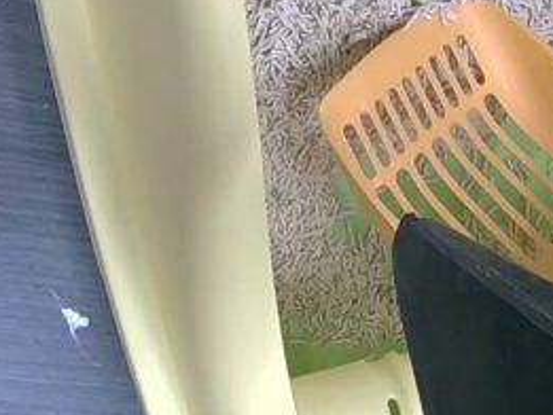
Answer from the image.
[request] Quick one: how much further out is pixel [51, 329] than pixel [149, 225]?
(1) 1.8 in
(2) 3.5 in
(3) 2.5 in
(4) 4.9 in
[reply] 2
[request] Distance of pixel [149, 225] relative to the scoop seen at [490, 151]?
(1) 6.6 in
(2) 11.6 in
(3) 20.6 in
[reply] 1
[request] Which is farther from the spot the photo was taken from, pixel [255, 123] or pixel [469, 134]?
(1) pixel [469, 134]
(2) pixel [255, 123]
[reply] 1
